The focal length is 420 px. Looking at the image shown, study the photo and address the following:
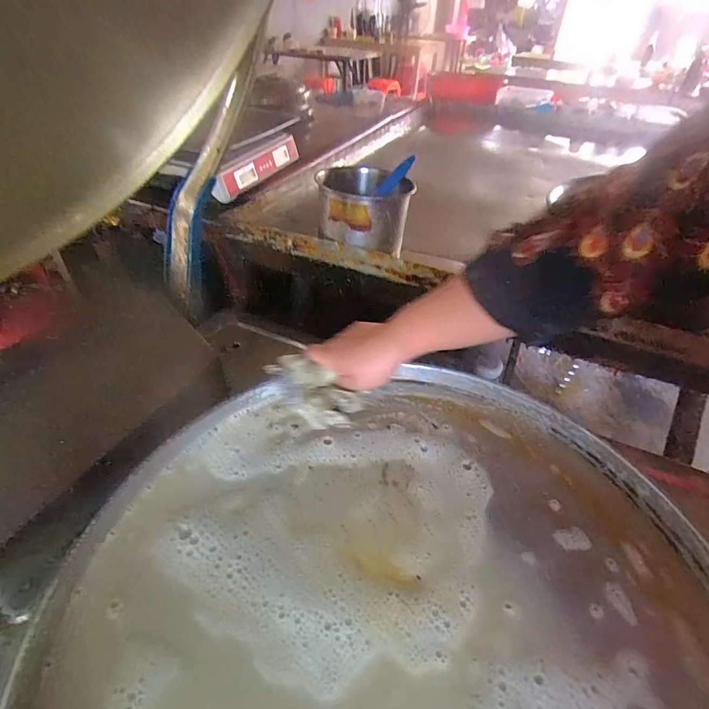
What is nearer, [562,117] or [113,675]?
[113,675]

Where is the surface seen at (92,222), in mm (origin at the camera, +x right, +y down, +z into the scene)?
(-260, -131, 416)

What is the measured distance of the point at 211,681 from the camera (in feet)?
0.956

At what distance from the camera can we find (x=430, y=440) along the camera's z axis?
1.499 feet

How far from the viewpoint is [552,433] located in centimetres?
46.6

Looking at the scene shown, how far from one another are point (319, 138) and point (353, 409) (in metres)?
1.257

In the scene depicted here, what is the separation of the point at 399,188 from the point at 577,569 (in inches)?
21.57

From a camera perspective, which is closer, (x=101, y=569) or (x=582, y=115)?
(x=101, y=569)

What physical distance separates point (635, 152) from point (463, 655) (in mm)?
1593

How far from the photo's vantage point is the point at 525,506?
39.9 cm

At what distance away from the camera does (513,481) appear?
41.8cm

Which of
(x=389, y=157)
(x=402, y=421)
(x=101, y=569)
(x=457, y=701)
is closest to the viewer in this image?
(x=457, y=701)

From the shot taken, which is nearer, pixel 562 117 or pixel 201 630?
pixel 201 630

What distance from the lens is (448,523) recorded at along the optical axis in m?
0.387

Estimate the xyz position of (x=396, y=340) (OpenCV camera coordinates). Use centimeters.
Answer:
(4.5, -1.5, 44.2)

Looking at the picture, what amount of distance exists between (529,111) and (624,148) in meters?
0.359

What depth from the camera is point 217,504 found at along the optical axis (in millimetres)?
391

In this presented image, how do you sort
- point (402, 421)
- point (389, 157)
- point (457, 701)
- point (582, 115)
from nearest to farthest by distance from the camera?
point (457, 701) → point (402, 421) → point (389, 157) → point (582, 115)

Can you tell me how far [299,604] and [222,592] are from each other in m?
0.062

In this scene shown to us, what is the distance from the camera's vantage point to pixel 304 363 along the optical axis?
0.480m

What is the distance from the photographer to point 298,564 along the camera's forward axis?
355mm

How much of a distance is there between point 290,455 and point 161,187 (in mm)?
309

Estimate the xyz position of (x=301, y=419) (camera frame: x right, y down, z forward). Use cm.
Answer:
(-5.9, 7.4, 47.1)
